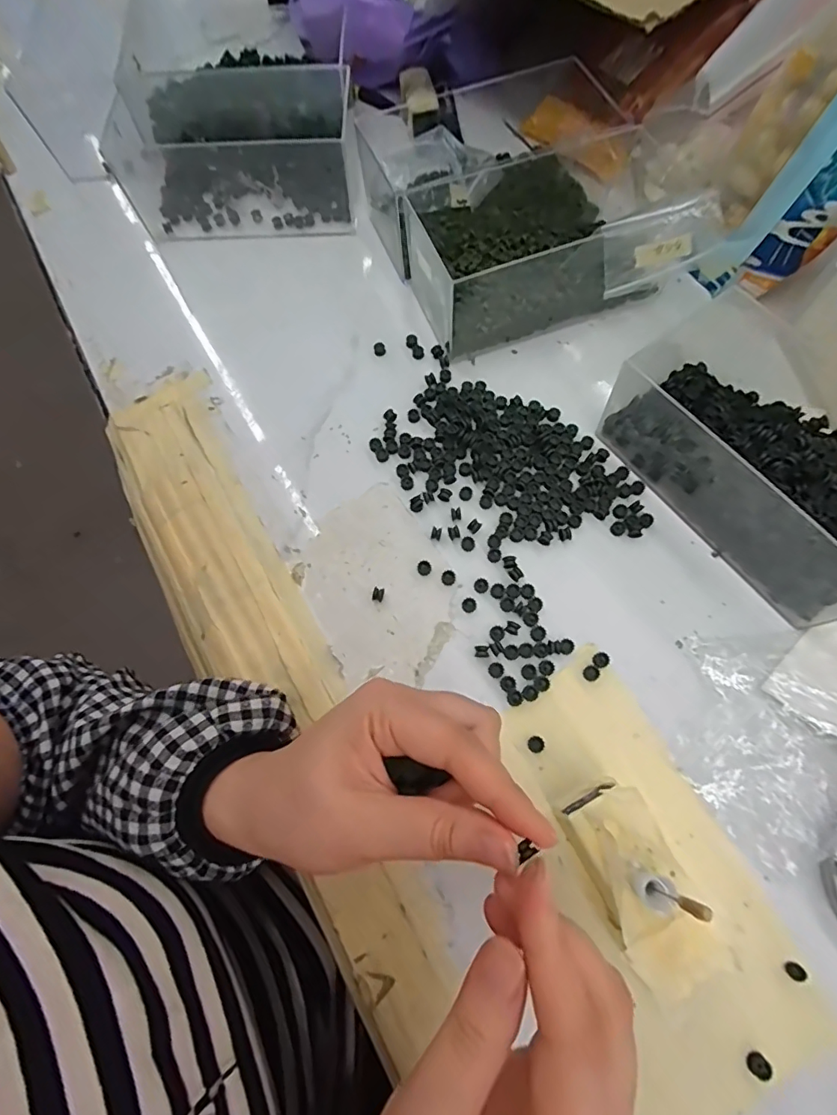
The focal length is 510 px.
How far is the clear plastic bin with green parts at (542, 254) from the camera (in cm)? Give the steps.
Opposite edges: (413, 294), (712, 195)
True size ≈ 23.1 cm
Size in pixels = √((712 − 413)² + (294 − 195)²) = 315 px
Depth = focal length × true size / size in pixels = 510 × 23.1 / 315 = 37.4 cm
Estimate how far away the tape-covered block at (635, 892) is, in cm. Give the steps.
Opposite edges: (595, 786), (696, 988)
True size ≈ 10.5 cm
Size in pixels = √((696 − 595)² + (988 − 786)²) = 226 px
Depth = focal length × true size / size in pixels = 510 × 10.5 / 226 = 23.7 cm
